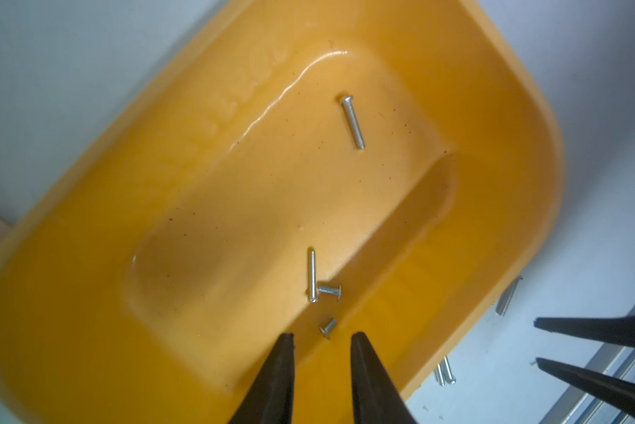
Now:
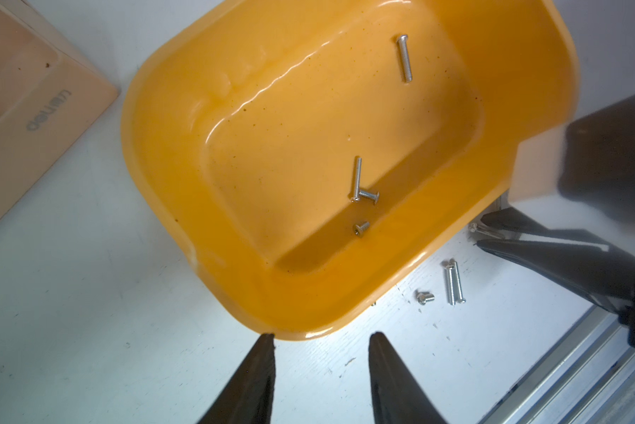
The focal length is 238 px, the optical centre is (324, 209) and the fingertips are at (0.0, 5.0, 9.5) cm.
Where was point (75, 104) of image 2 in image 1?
out of view
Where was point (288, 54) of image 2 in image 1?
[211, 146]
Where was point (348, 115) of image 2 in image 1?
[295, 201]
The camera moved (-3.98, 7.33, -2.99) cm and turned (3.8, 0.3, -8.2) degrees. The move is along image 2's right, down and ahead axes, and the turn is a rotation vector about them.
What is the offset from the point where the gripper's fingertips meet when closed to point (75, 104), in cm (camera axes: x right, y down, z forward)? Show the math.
Same point in image 1: out of view, so can't triangulate
Depth ≈ 15.2 cm
Right of the camera ≈ -16.0 cm
Down from the camera ≈ -6.3 cm
From the fingertips = (right, down, depth) − fingertips = (-16.0, -6.3, 15.2) − (0.0, 5.0, 9.5) = (-16.0, -11.3, 5.7) cm
Would closing now pinch that exact spot? no
